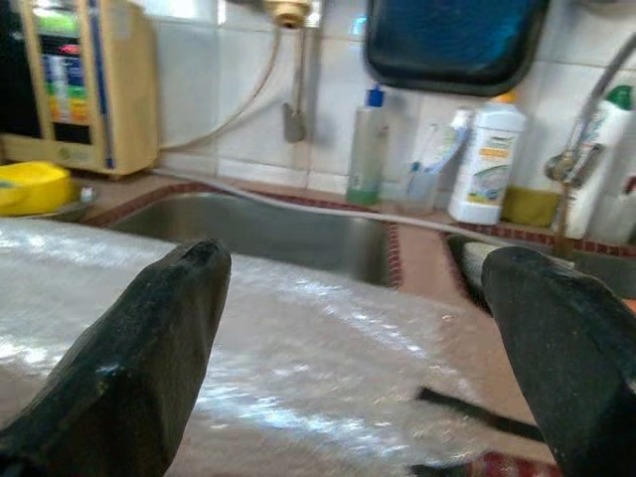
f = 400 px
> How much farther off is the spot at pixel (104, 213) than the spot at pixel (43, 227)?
Looks like 0.153 m.
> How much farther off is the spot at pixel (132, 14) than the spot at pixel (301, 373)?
Looks like 0.354 m.
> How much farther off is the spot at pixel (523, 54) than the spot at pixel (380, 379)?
Looks like 0.302 m.
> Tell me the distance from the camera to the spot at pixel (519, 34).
The camera is 0.572 m from the spot at pixel (519, 34).
